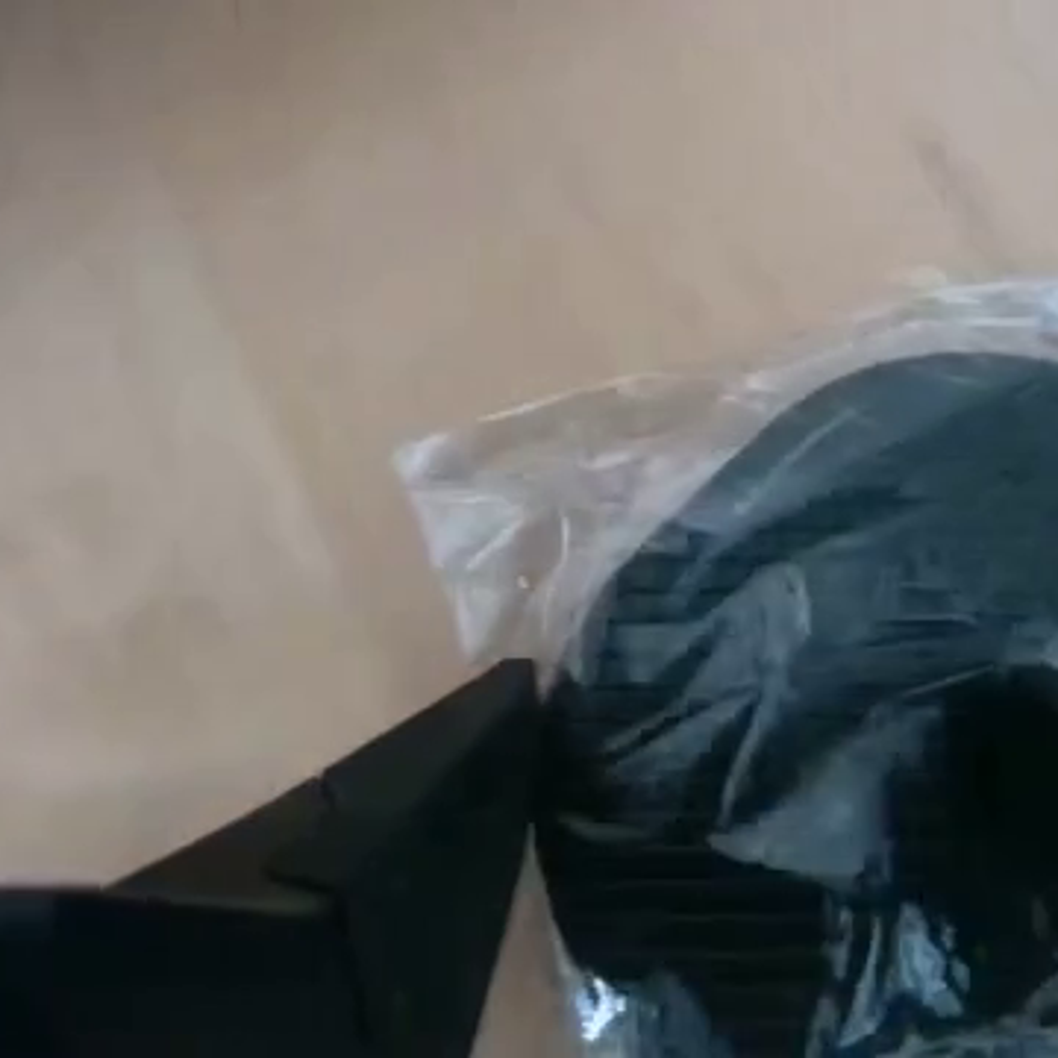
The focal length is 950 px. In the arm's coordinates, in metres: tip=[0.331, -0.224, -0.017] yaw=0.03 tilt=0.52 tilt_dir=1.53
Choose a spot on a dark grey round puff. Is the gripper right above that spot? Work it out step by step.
Dark grey round puff: at (974, 518)
Going straight down, the gripper lands at: (762, 694)
Gap right in the image ≈ 0.021 m
Gap up in the image ≈ 0.017 m
Image right, in the arm's axes = (cos(yaw), sin(yaw)) = (cos(0.03), sin(0.03)) = (1.000, 0.030)
Image up, in the arm's axes = (-sin(yaw), cos(yaw)) = (-0.030, 1.000)
Move = gap right × image right + gap up × image up = 0.021 × (1.000, 0.030) + 0.017 × (-0.030, 1.000) = (0.020, 0.018) m
New position = tip + move = (0.331, -0.224) + (0.020, 0.018) = (0.351, -0.206) m
Distance to move = √(0.020² + 0.018²) = 0.027 m
Lined up (within 0.02 m)? 0.027 ≥ 0.02, so no
